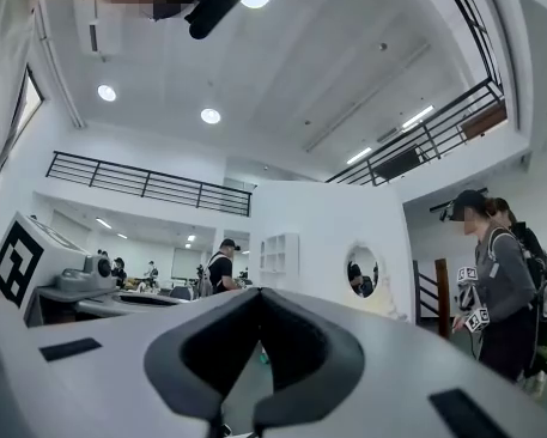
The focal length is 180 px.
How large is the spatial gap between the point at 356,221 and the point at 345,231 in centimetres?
19.5

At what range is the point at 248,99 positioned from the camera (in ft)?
15.439

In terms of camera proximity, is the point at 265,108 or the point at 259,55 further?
the point at 265,108

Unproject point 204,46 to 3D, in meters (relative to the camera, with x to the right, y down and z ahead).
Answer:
(-1.663, -4.145, 3.031)

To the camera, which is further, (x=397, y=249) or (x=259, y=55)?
(x=259, y=55)

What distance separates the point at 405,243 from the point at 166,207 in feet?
16.234

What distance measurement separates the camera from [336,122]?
213.93 inches

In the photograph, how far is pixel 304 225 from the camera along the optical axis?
2.960 metres

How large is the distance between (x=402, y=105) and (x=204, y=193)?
22.668 feet

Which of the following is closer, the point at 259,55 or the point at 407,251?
the point at 407,251

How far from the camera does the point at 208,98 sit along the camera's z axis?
4536 millimetres

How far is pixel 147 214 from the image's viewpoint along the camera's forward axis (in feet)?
13.161

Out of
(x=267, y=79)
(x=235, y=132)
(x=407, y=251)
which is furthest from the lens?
(x=235, y=132)

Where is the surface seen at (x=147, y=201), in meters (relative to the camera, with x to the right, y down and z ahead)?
(-3.261, -0.391, 4.083)

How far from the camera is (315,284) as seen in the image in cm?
252.9

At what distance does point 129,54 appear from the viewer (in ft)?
8.976

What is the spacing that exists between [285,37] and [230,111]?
9.198 feet

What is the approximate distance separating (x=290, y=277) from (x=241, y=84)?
16.449ft

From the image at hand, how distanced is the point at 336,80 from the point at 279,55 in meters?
1.760

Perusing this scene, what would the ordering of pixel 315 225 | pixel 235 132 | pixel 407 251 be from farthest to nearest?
1. pixel 235 132
2. pixel 315 225
3. pixel 407 251

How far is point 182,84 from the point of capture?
13.017 feet

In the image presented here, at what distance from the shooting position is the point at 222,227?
16.137 feet

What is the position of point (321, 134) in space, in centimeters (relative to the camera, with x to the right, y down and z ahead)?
(178.1, -305.4, 605.2)
